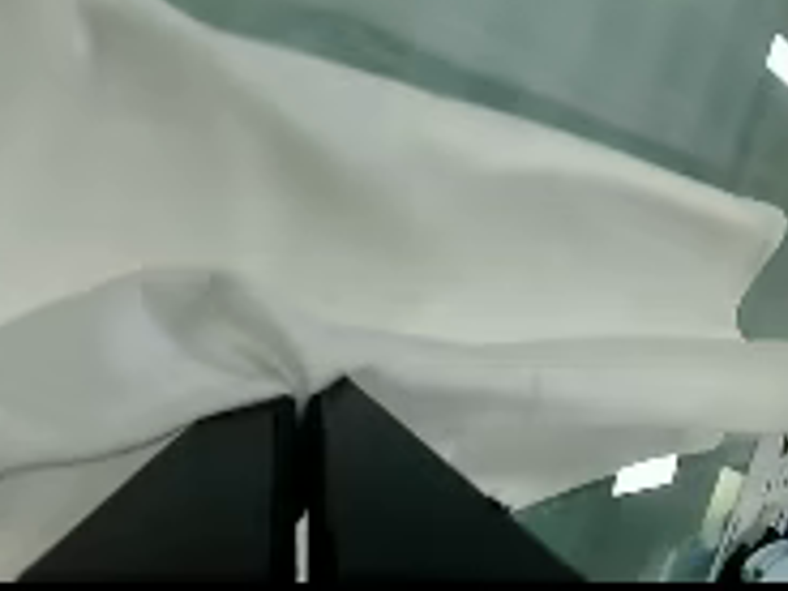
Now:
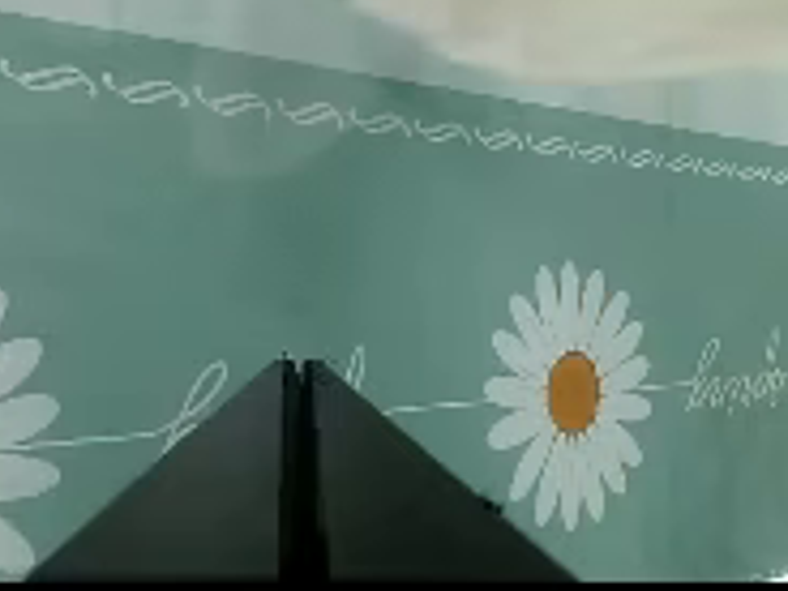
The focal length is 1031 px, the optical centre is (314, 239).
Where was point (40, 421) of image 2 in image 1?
out of view
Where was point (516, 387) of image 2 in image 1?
out of view
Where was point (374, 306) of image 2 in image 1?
out of view
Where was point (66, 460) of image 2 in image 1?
out of view
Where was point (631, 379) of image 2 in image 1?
out of view
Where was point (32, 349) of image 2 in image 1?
out of view
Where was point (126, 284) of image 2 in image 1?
out of view
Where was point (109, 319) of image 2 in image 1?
out of view
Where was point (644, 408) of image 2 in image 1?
out of view
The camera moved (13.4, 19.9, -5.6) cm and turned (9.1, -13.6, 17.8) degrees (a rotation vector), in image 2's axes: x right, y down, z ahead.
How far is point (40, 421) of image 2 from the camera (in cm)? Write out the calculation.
In image 1: out of view, so can't triangulate
Depth ≈ 31.6 cm
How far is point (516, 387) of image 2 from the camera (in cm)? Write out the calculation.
In image 1: out of view, so can't triangulate
Depth ≈ 45.5 cm
